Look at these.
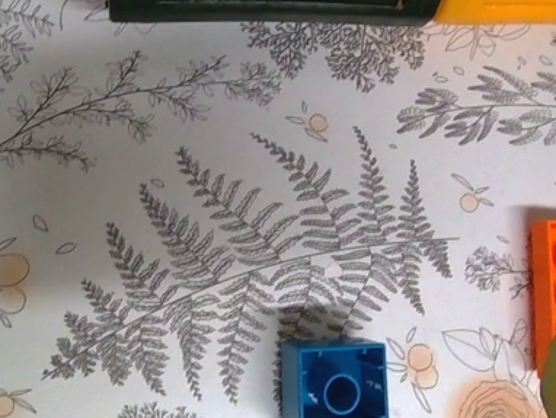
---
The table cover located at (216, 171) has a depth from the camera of 8.4 in.
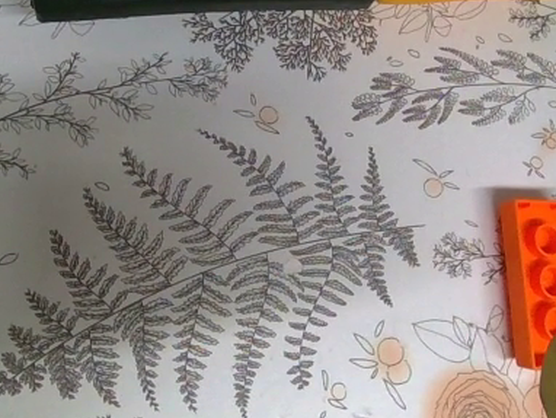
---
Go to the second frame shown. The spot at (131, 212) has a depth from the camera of 7.9 in.
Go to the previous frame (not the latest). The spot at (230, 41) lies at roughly 8.6 in from the camera.
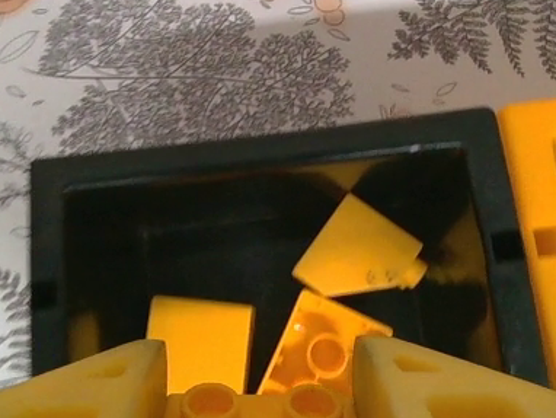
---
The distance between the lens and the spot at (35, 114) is 8.9 in.
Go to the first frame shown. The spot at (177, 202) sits 8.2 in from the camera.
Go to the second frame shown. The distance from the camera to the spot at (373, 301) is 8.7 in.
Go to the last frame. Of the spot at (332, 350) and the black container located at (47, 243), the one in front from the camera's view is the black container located at (47, 243).
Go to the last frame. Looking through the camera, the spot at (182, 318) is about 7.1 in away.
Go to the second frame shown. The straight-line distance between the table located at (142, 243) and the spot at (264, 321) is 2.0 in.
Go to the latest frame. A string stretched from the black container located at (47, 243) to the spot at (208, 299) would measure 3.3 in.
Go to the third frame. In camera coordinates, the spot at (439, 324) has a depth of 7.3 in.
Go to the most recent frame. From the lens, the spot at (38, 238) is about 5.5 in away.
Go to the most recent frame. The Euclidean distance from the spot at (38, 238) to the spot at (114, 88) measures 4.2 in.
